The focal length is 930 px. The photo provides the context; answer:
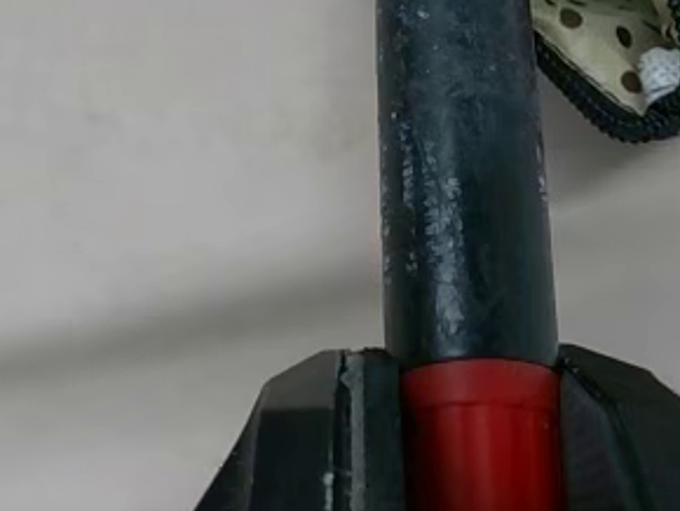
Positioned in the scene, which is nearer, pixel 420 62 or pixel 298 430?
pixel 298 430

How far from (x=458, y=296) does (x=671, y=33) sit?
4.21 inches

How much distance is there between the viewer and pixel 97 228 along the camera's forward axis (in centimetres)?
18.4

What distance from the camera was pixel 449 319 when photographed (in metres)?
0.089

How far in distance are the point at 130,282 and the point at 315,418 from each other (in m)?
0.113

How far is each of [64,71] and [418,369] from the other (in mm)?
136

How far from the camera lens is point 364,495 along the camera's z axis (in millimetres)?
69

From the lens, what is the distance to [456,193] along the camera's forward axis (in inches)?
3.79

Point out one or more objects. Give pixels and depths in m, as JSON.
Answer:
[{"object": "red marker", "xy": [460, 116], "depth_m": 0.101}]

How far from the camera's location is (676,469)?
0.068 meters

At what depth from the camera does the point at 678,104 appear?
0.164 meters

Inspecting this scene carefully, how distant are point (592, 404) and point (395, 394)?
17 millimetres

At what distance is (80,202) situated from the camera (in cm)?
18.6

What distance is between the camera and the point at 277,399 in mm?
78

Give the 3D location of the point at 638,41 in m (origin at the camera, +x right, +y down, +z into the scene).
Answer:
(0.057, -0.041, 0.176)

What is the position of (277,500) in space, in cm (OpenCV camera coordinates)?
(-0.4, 1.8, 6.7)
